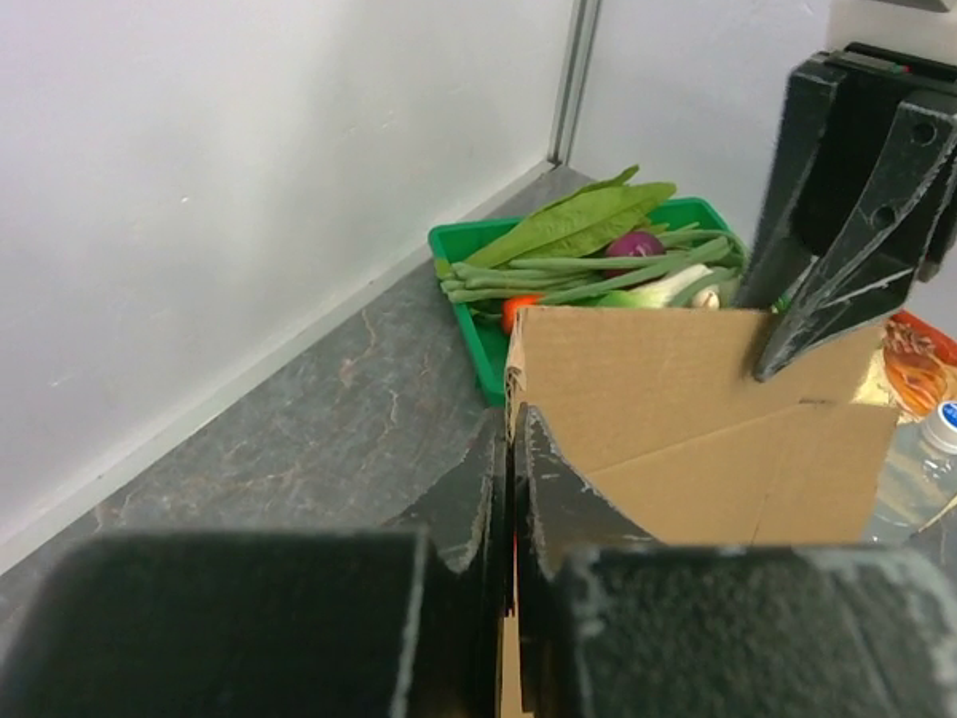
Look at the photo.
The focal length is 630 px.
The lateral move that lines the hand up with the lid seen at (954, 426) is 28.8 centimetres to the right.
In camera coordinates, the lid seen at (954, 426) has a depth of 40.7 centimetres.
